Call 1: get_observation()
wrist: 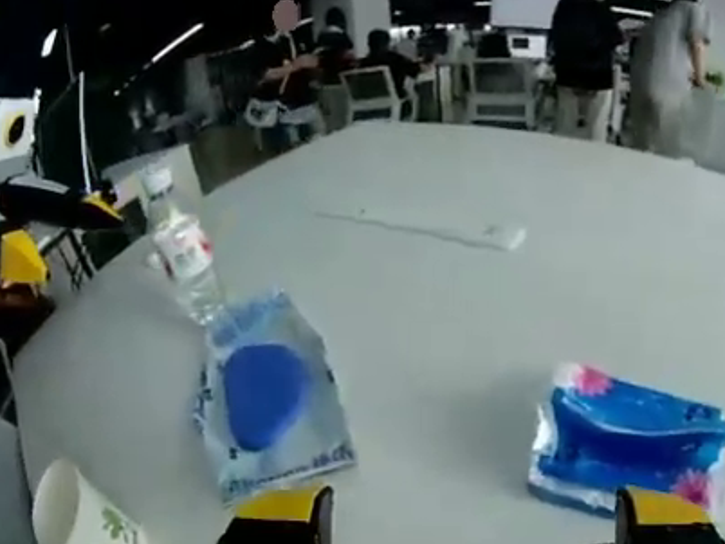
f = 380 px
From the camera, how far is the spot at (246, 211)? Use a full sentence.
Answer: Along the camera's viewing axis, the spot at (246, 211) is 696 millimetres out.
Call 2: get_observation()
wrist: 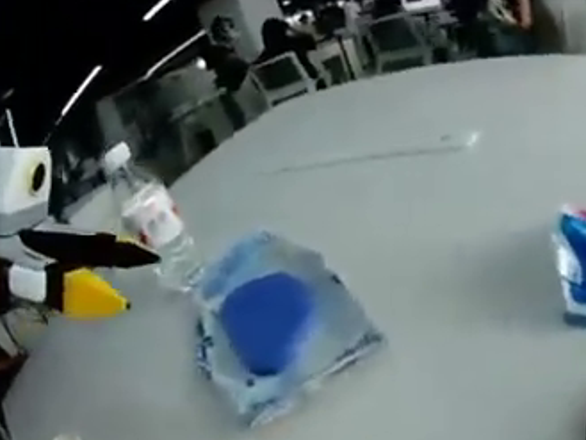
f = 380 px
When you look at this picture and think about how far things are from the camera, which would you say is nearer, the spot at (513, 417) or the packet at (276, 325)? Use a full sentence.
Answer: In the depth comparison of the spot at (513, 417) and the packet at (276, 325), the closer one is the spot at (513, 417).
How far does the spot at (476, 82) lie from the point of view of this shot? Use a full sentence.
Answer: Seen from the camera, the spot at (476, 82) lies at a depth of 651 millimetres.
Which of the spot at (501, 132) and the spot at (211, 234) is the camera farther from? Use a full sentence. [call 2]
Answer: Of the spot at (501, 132) and the spot at (211, 234), the camera is farther from the spot at (211, 234).
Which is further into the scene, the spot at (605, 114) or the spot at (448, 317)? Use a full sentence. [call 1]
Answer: Of the spot at (605, 114) and the spot at (448, 317), the camera is farther from the spot at (605, 114).
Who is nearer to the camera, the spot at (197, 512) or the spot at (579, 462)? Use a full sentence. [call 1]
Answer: Of the spot at (197, 512) and the spot at (579, 462), the camera is closer to the spot at (579, 462).
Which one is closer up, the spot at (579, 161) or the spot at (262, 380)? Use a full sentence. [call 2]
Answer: Between the spot at (579, 161) and the spot at (262, 380), the lens is nearest to the spot at (262, 380).
